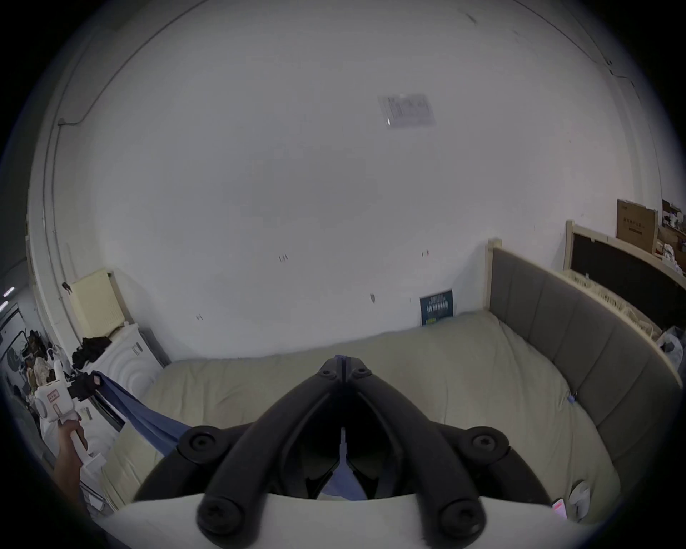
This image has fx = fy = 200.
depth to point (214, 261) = 85.9 cm
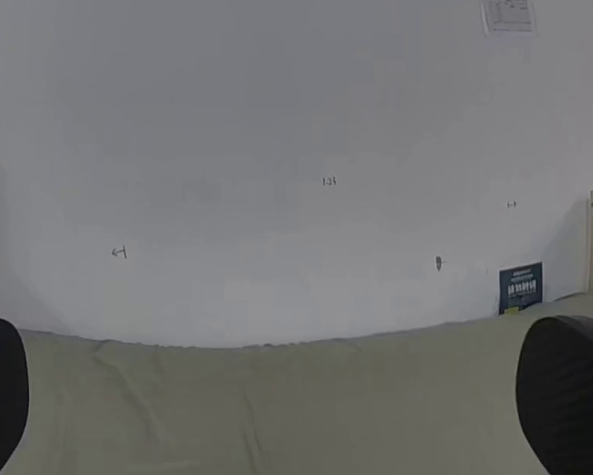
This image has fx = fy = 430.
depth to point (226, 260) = 129.0 cm
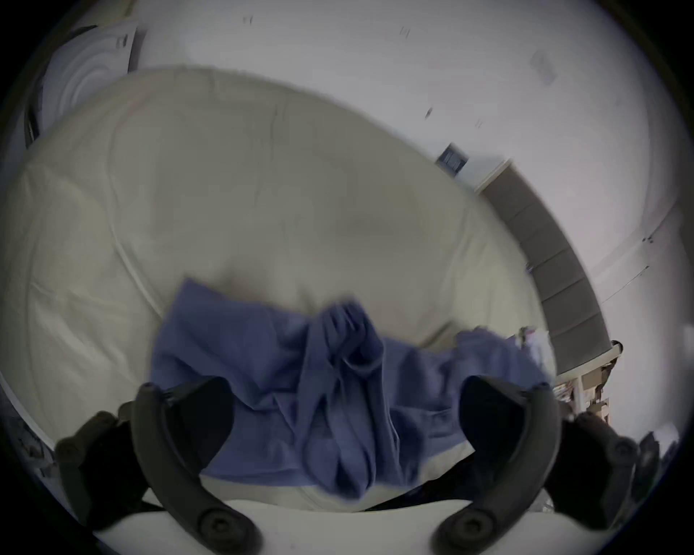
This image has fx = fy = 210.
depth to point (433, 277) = 35.7 cm
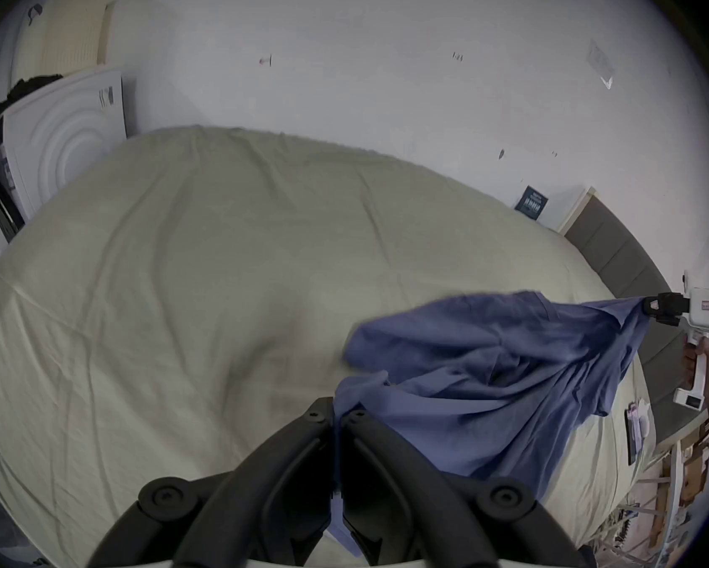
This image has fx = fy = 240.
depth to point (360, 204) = 45.0 cm
